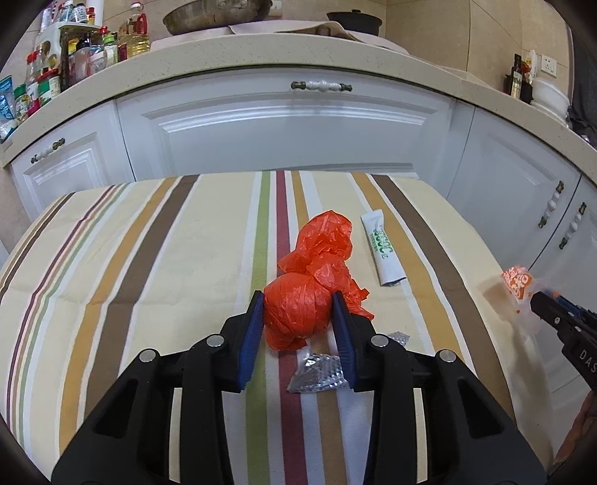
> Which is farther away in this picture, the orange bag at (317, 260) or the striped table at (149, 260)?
The striped table
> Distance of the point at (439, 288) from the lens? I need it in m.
About 0.17 metres
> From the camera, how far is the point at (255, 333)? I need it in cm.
About 9 centimetres
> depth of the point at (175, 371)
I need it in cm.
About 6 centimetres
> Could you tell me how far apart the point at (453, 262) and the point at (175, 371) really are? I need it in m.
About 0.24 metres
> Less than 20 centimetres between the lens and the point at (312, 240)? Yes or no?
Yes
